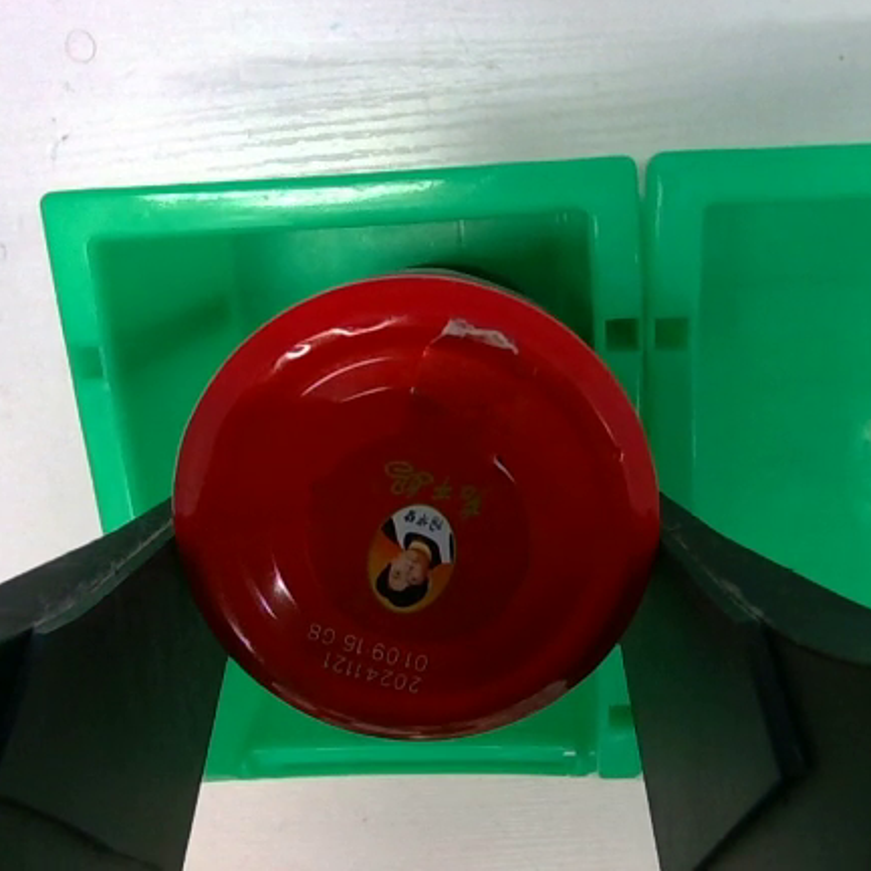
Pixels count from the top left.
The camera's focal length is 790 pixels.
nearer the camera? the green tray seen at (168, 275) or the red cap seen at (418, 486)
red cap

